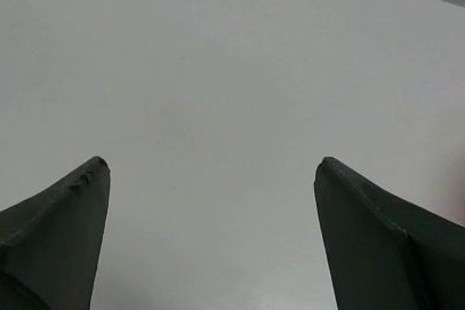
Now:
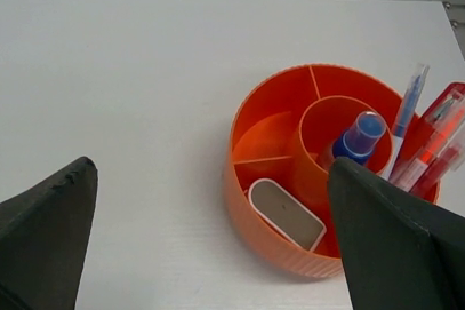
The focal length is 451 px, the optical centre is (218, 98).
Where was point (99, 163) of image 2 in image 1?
[359, 138]
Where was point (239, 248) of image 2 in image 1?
out of view
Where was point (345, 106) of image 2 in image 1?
out of view
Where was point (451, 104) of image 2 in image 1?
out of view
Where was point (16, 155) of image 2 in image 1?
[287, 103]
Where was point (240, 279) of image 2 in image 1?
out of view
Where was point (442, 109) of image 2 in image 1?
out of view
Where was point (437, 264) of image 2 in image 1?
on the gripper
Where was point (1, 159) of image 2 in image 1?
[274, 103]
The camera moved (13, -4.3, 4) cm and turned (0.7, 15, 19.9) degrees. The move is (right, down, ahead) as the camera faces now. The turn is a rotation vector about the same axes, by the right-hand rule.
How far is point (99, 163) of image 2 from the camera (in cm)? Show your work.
In image 1: (359, 138)
Lens distortion: small
With the camera's turn undone = (359, 138) rotated by (-0.7, -15, -19.9) degrees = (245, 113)
Shift in x = 245 − 99 = 146 px
Pixels from centre = 245 − 218 = 27 px
Depth = (focal length × move right − pixels from centre × move ahead) / shift = (451 × 13 − 27 × 4) / 146 = (5863 − 108) / 146 = 5755 / 146 = 39.4 cm
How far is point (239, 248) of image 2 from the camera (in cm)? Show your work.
In image 1: out of view, so can't triangulate
Estimated depth ≈ 36.4 cm
